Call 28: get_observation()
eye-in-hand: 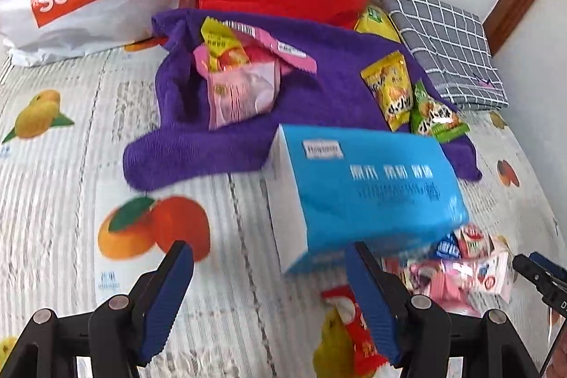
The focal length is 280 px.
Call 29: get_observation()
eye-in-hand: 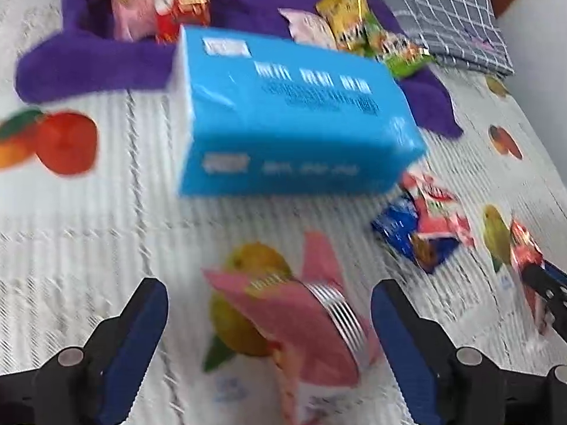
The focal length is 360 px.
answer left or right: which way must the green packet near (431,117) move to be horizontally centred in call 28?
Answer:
left
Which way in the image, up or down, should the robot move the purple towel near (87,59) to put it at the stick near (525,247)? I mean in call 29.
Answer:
down
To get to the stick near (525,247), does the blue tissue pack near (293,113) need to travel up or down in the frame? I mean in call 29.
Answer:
down
